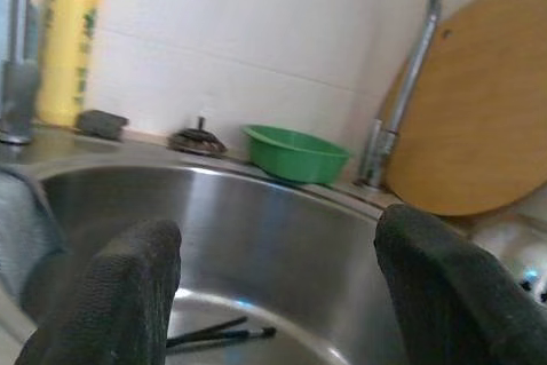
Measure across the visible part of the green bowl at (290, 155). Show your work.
Actual size ~ 11.4 cm
Edges: (249, 145), (342, 168)
Size in the image = sqrt((342 - 249)**2 + (168 - 145)**2) = 96 px
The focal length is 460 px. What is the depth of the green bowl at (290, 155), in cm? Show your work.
Depth = focal length * actual size / size in the image = 460 * 11.4 / 96 = 54.6 cm
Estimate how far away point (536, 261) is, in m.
0.374
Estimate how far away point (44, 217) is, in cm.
35.8
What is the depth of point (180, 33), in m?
0.559
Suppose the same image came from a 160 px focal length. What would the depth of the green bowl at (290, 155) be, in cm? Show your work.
Depth = focal length * actual size / size in the image = 160 * 11.4 / 96 = 19.0 cm
